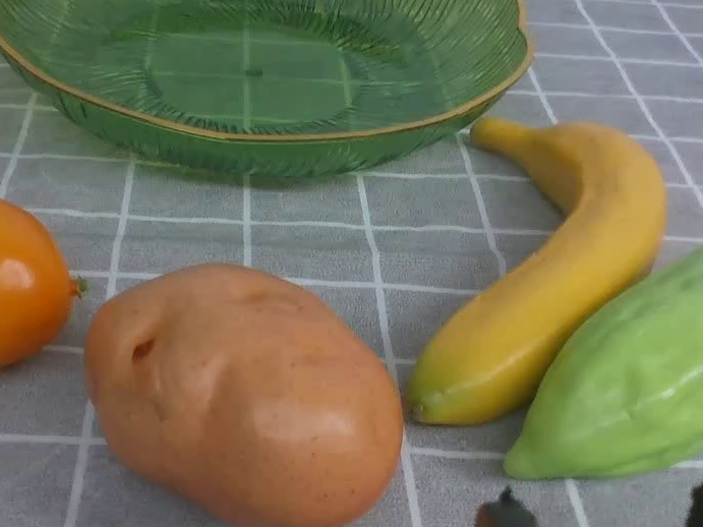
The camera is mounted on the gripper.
<question>How much is the width of the potato at [240, 397]? Reply in plain English.</question>
<answer>Around 3.5 in, I'd say.</answer>
<question>I'd like to know the distance between the green vegetable at [672, 355] and the potato at [240, 397]. Reply in plain English.</question>
<answer>It's about 5.0 in.</answer>
